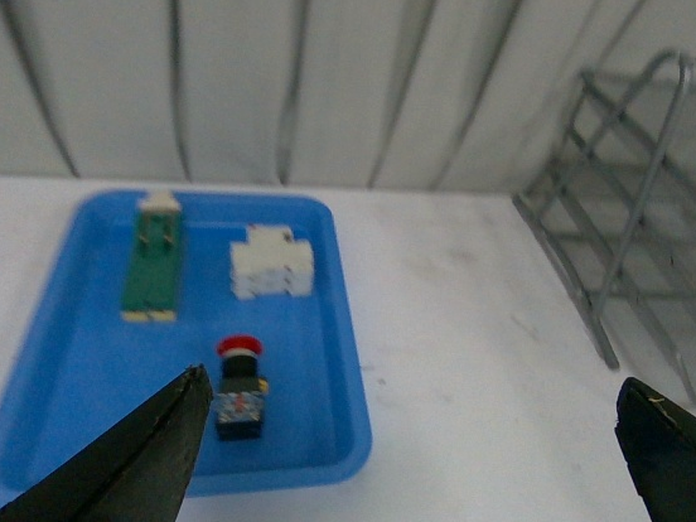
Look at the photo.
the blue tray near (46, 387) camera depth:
39.1 cm
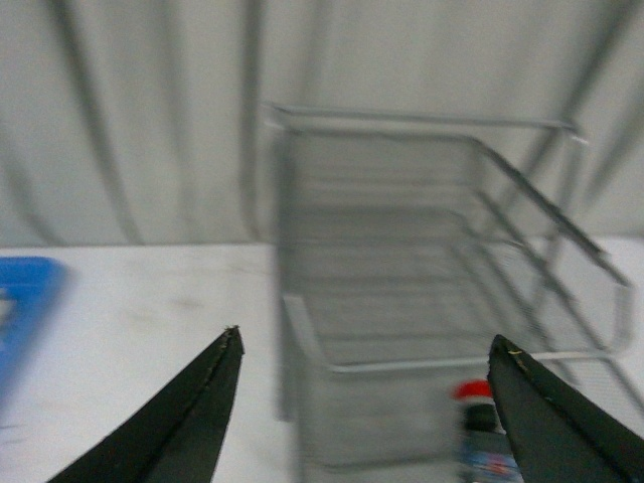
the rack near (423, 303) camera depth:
50.8 cm
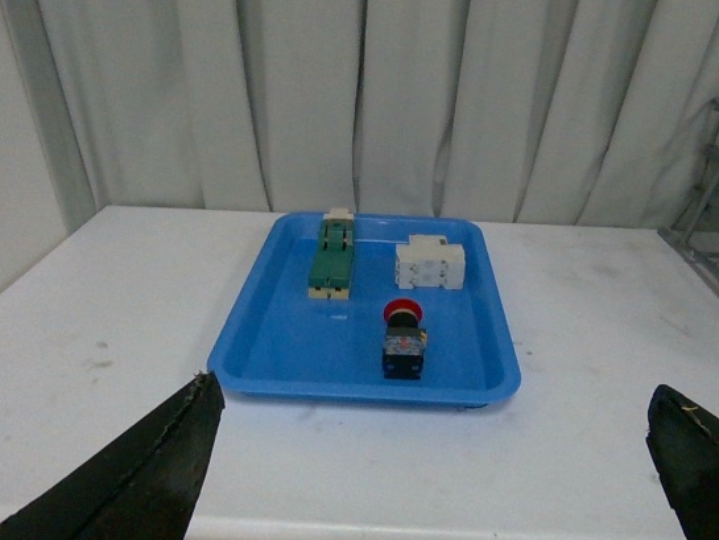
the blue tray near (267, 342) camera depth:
52.3 cm
